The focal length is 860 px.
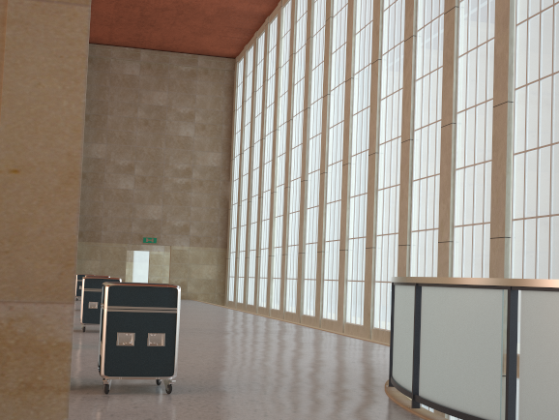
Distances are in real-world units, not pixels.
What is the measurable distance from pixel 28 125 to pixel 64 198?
55cm

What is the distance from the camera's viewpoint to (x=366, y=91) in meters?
33.4

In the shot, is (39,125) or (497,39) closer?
(39,125)

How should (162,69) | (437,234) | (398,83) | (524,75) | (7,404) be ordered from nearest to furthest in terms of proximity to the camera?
(7,404) < (524,75) < (437,234) < (398,83) < (162,69)

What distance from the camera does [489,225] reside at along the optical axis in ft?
74.7

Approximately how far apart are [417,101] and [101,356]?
1841 cm

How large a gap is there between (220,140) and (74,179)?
55.6 meters

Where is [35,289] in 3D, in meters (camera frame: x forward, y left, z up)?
(5.81, 1.64, -0.54)

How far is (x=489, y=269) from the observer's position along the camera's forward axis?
22.3 metres

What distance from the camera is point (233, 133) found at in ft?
199

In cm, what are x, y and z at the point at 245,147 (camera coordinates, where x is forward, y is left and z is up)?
(5705, 227, 414)

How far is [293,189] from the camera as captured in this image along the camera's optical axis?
143ft

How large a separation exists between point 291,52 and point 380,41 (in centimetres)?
1383

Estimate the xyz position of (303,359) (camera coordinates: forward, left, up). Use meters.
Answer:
(18.00, -0.50, -3.15)

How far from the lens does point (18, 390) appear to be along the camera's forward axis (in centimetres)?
575

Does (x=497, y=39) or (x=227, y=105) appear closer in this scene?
(x=497, y=39)

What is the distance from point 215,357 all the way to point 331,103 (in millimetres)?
21985

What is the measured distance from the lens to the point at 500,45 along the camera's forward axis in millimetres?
22459

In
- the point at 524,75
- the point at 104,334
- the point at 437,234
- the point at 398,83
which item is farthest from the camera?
the point at 398,83

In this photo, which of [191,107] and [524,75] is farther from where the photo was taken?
[191,107]

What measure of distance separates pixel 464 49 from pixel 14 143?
20829mm

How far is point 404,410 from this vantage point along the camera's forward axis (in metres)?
11.2

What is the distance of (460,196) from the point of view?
24.6 metres
